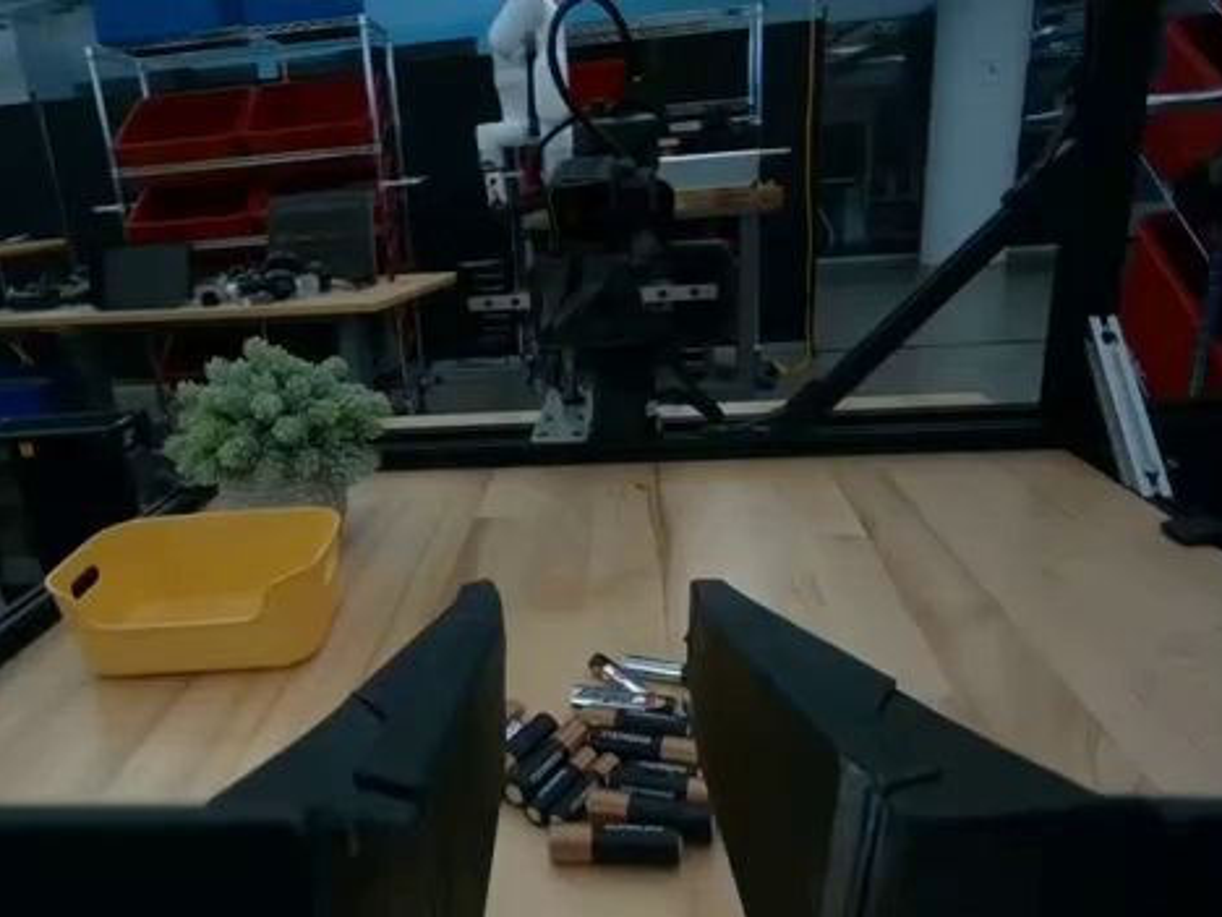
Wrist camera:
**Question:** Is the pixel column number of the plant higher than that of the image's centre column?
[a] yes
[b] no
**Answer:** b

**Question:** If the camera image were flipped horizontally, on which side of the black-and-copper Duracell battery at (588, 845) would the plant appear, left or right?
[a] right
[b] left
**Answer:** a

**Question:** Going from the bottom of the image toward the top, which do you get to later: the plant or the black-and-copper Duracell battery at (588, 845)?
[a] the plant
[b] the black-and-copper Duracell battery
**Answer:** a

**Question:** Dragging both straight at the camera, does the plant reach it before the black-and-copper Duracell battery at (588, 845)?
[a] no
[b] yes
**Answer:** a

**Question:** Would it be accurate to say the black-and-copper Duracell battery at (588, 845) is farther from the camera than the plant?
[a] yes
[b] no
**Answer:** b

